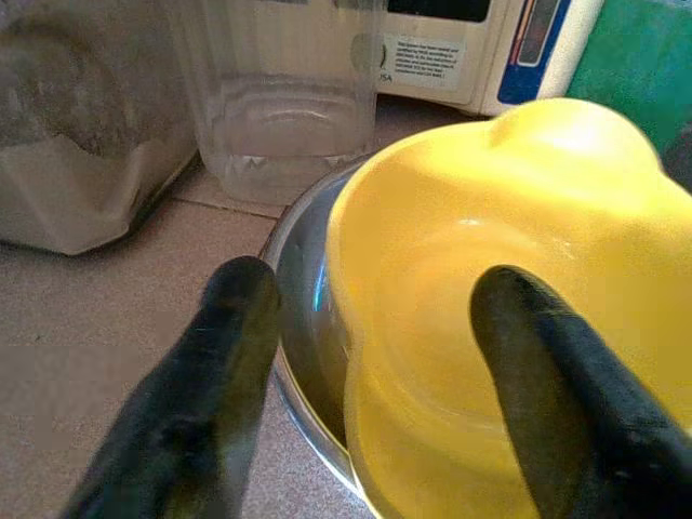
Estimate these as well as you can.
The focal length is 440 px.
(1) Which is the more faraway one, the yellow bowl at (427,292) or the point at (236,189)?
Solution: the point at (236,189)
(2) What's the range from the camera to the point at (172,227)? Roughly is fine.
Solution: 0.20 m
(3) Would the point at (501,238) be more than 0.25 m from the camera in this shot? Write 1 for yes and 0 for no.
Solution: 0
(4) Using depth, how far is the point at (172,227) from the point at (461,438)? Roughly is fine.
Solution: 0.15 m
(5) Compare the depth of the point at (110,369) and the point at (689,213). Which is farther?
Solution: the point at (110,369)
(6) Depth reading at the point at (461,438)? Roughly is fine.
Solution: 0.11 m
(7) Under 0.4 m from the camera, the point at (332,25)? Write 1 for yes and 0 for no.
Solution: 1
